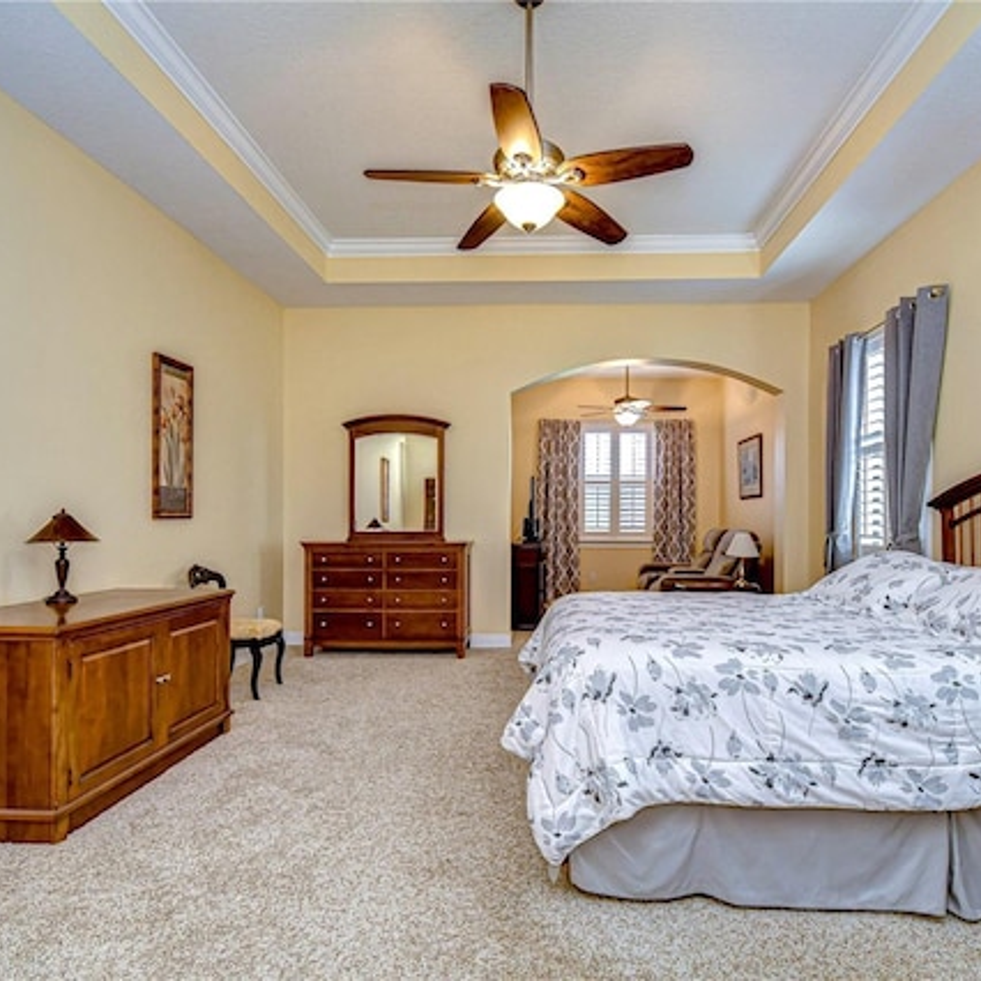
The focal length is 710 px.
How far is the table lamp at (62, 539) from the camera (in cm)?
294.1
